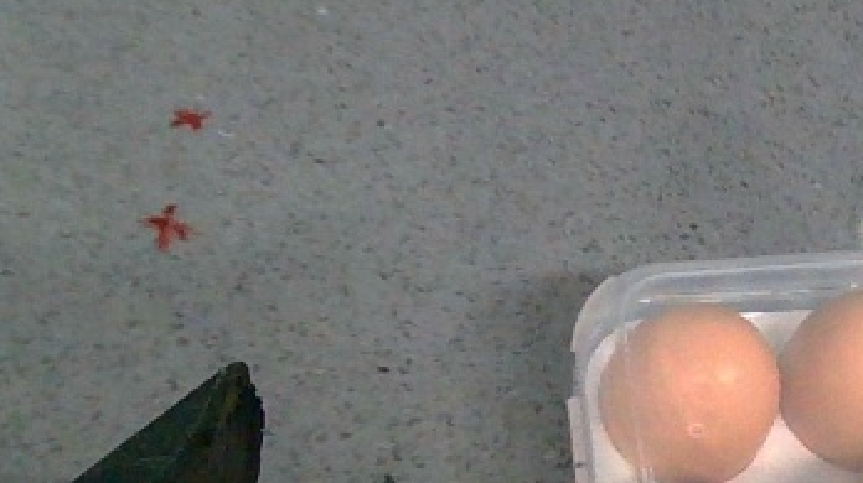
Query: gripper axis vs the egg @ (688,397): inside 50 mm?
Result: No.
Query: What is the depth gap between the gripper fingertips and the egg @ (688,397), along the approach direction only?
Result: Still 90 mm.
